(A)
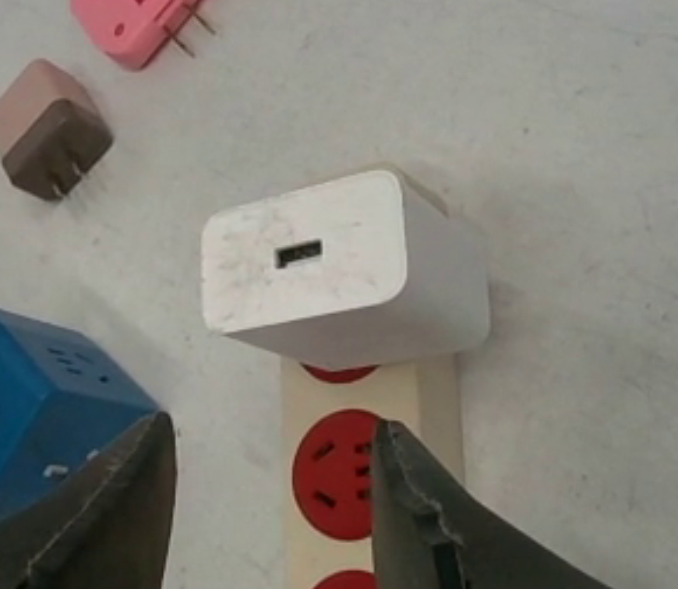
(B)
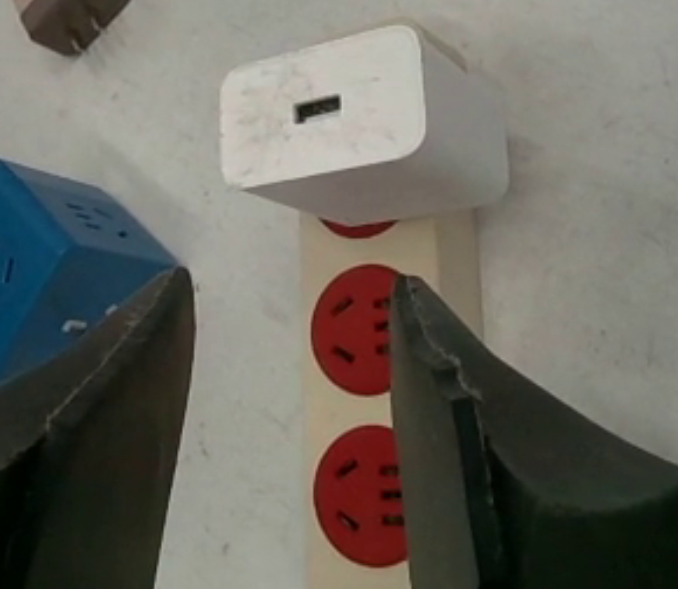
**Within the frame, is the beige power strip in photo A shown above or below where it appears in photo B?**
below

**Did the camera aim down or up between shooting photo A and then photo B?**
down

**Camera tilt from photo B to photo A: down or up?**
up

